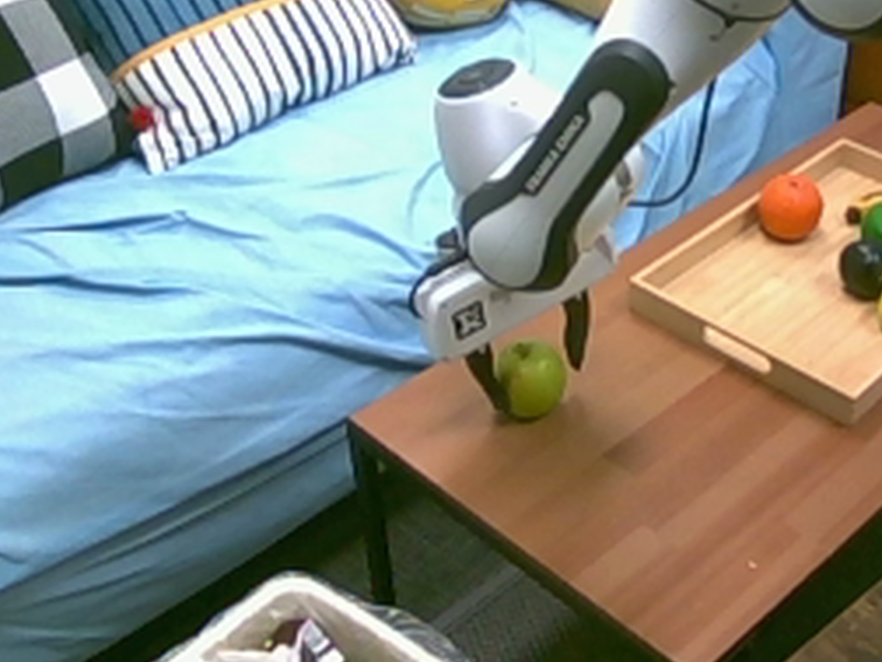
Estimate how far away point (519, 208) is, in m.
1.05
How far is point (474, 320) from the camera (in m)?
1.25
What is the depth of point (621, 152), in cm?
99.6
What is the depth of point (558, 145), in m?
1.01
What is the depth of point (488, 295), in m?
1.25
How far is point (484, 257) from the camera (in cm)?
108.3
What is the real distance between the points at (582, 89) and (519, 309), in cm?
34.2
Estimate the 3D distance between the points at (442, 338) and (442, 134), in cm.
18.9
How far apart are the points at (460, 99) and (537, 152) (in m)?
0.14
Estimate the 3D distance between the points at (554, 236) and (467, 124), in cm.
14.7
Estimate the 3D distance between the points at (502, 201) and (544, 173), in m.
0.05
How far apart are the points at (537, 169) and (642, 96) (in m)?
0.11
